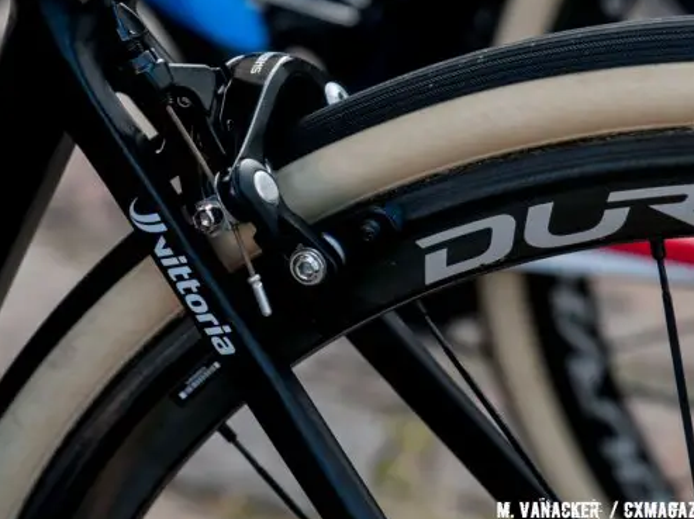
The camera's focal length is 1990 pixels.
The estimated distance from the dual-pivot brake caliper near (241, 145) to the spoke near (483, 400) is 4.5 in.
The actual length of the dual-pivot brake caliper near (241, 145) is close to 3.6 in.
